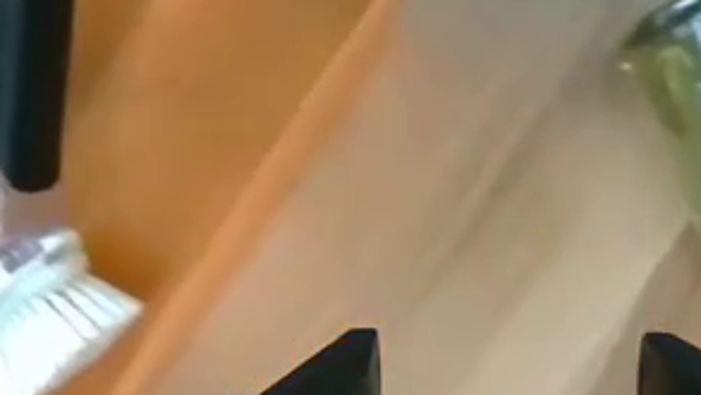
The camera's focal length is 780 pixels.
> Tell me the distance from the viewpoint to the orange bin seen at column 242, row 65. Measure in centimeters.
31.7 centimeters.
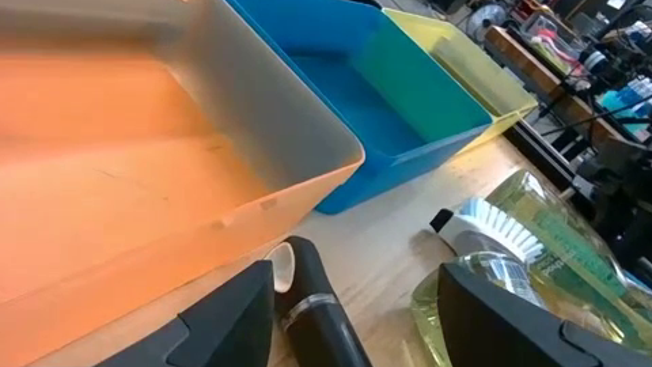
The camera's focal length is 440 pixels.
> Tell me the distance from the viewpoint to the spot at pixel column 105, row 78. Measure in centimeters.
28.4 centimeters.
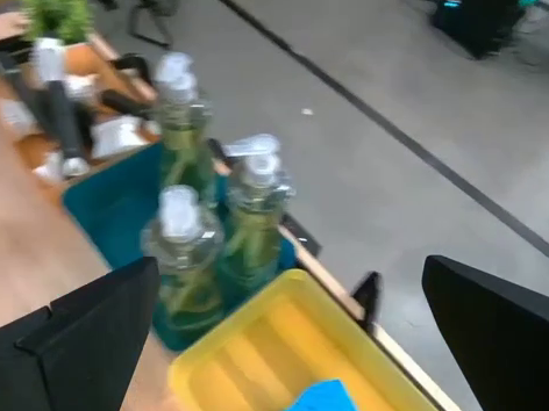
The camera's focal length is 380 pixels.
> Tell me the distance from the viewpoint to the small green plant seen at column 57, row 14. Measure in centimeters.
56.8 centimeters.
